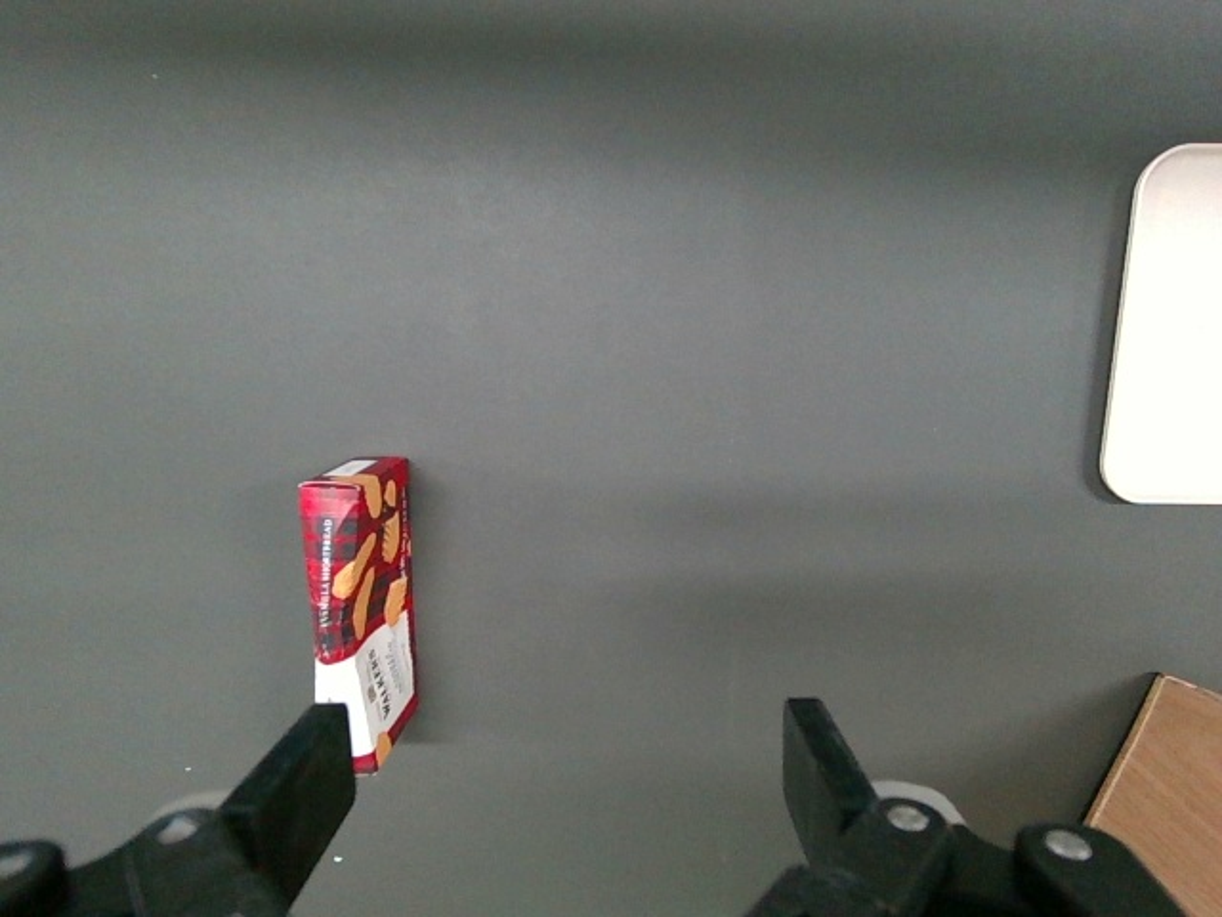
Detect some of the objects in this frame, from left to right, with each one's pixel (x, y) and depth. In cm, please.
- red shortbread cookie box: [354, 516]; 45.0 cm
- brown wooden block: [1161, 793]; 53.9 cm
- white plastic tray: [1161, 442]; 54.6 cm

